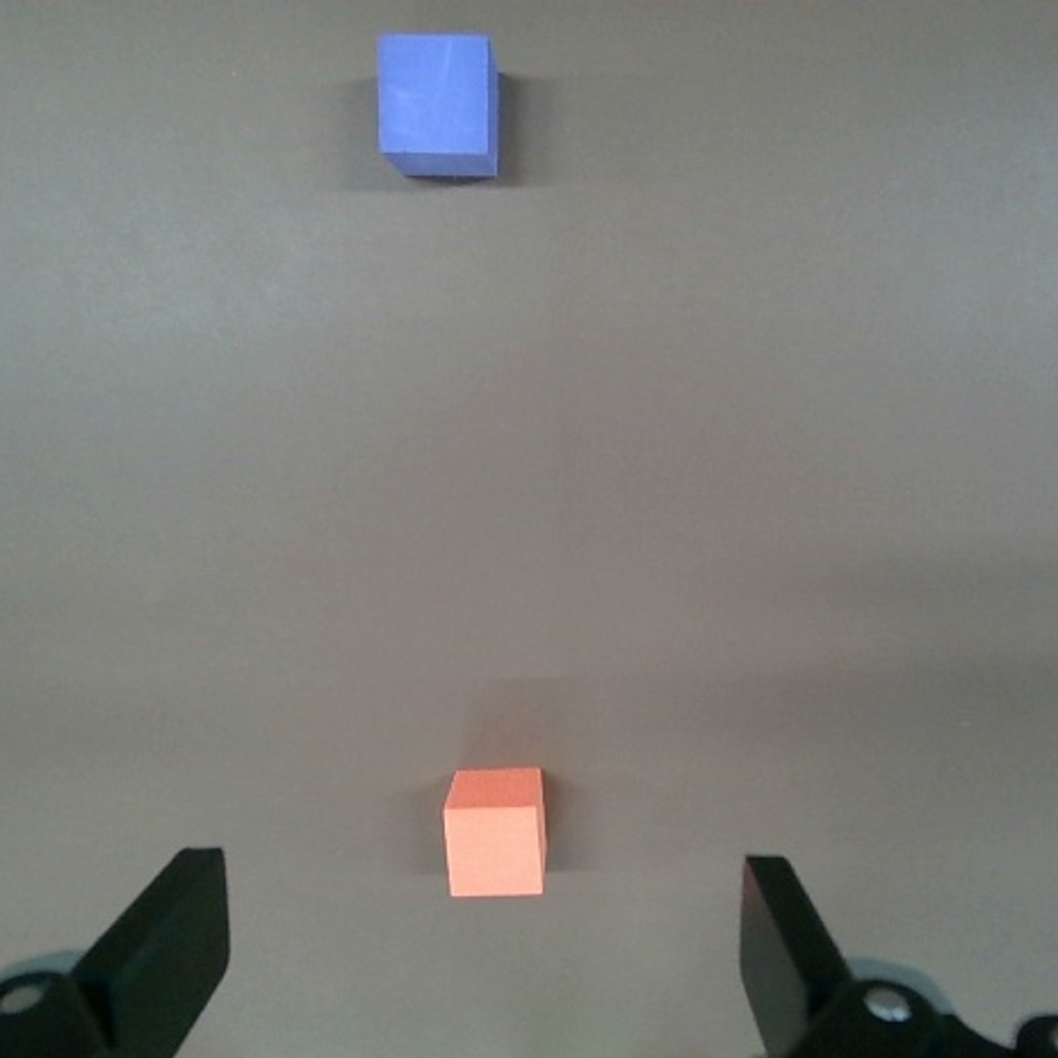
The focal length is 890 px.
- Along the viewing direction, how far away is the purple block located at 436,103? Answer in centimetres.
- 47.9 cm.
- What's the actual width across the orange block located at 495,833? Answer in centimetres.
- 6.6 cm.
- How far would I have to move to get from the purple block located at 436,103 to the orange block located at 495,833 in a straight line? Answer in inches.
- 17.2 in.
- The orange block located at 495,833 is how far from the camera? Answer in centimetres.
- 56.8 cm.
